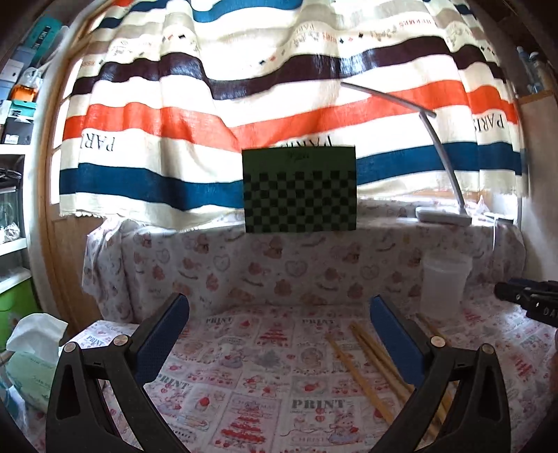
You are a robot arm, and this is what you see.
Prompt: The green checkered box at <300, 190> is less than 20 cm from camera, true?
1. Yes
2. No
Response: 2. No

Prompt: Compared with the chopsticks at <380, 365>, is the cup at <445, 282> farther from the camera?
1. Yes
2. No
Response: 1. Yes

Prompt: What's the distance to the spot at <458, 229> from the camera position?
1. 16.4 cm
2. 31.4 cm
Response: 2. 31.4 cm

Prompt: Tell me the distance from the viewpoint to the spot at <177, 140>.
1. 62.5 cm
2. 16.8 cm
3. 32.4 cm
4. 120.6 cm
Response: 3. 32.4 cm

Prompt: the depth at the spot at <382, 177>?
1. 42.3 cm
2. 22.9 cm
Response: 1. 42.3 cm

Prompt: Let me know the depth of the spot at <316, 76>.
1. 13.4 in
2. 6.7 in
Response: 1. 13.4 in

